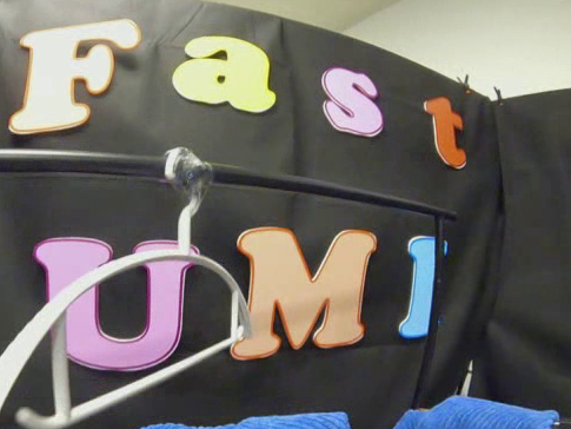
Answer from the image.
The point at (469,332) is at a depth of 0.911 meters.
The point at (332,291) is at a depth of 0.783 meters.
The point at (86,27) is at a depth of 0.651 meters.
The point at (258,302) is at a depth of 0.703 meters.
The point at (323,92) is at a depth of 0.881 meters.
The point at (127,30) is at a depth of 0.691 meters.
